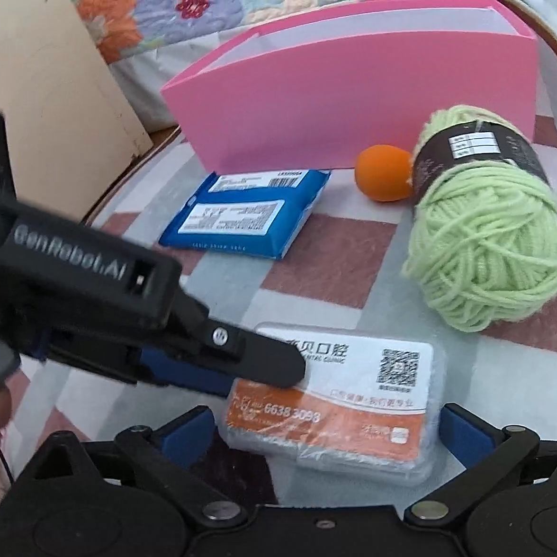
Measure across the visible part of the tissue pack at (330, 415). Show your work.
True size ≈ 5.4 cm
Opposite edges: (323, 469), (342, 331)
Size in the image = √((342 - 323)² + (469 - 331)²) = 139 px
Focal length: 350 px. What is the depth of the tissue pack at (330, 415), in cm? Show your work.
Depth = focal length · true size / size in the image = 350 · 5.4 / 139 = 13.6 cm
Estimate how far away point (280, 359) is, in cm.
12.4
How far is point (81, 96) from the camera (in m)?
0.303
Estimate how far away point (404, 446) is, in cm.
11.7
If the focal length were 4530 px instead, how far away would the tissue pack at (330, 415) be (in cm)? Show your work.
Depth = focal length · true size / size in the image = 4530 · 5.4 / 139 = 176.0 cm
